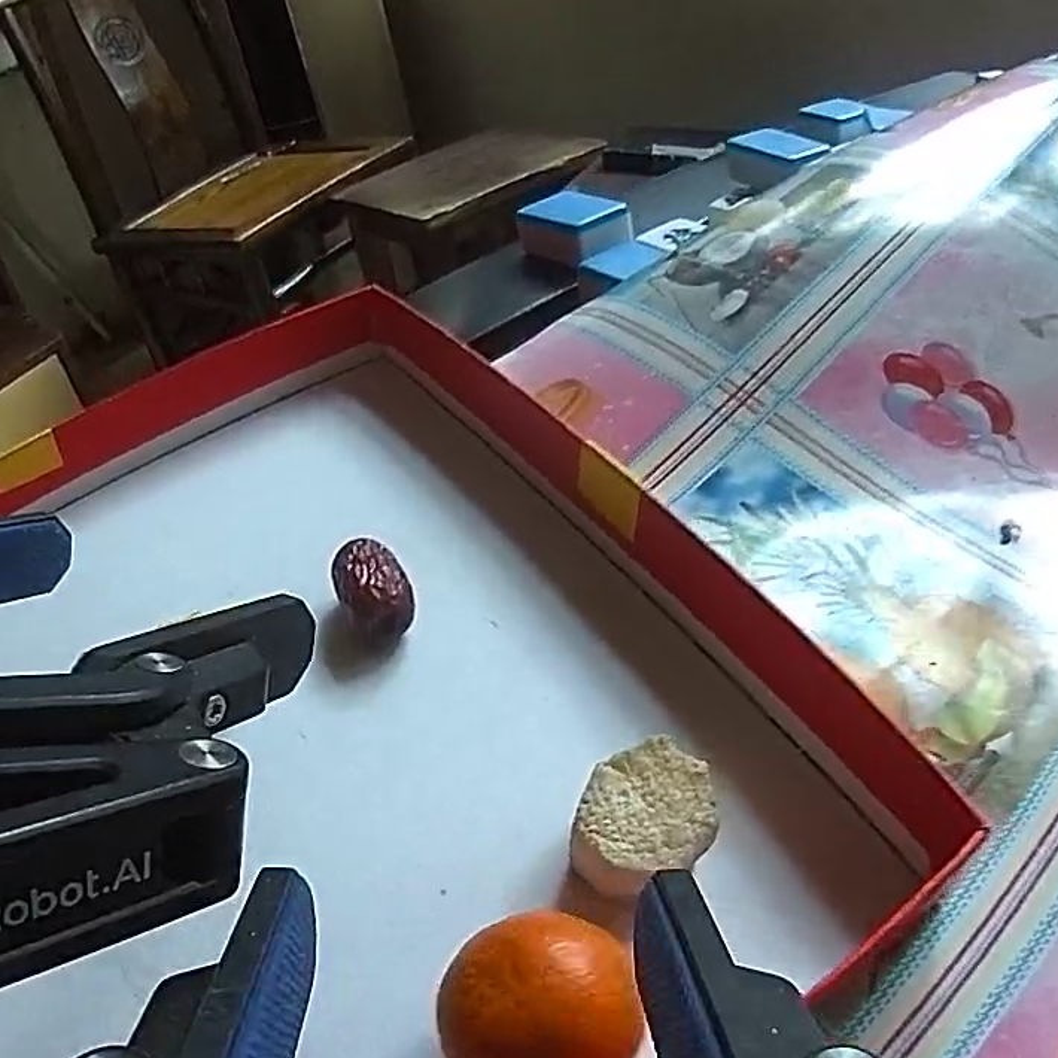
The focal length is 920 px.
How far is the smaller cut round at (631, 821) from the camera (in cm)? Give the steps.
True size ≈ 3.0 cm
Edge pixels: (570, 851), (711, 783)
Size in the image = √((711 − 570)² + (851 − 783)²) = 157 px
Distance from the camera = focal length × true size / size in the image = 920 × 3.0 / 157 = 17.6 cm
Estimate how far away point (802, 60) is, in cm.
112.0
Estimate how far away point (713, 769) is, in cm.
19.4
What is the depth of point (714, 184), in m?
0.38
